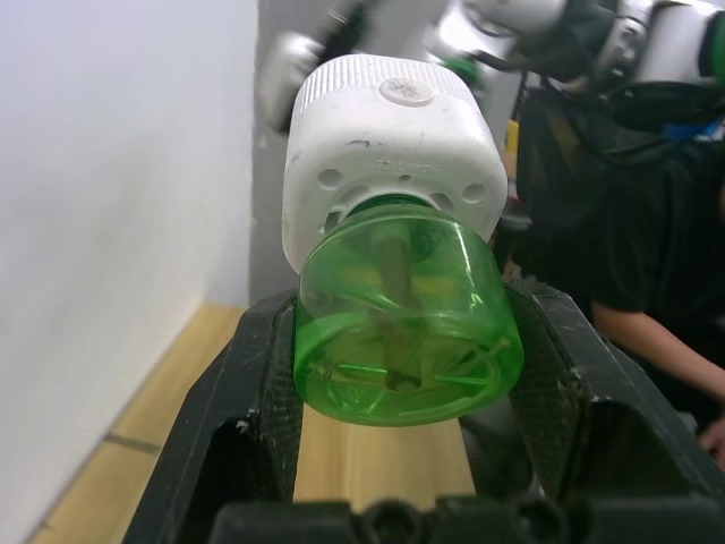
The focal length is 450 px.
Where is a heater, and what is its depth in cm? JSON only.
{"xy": [390, 149], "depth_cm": 9.7}
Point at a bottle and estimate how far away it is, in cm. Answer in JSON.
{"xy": [402, 329], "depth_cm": 7.5}
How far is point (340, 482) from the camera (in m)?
0.360
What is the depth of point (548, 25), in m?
0.268
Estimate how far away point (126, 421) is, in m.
0.399
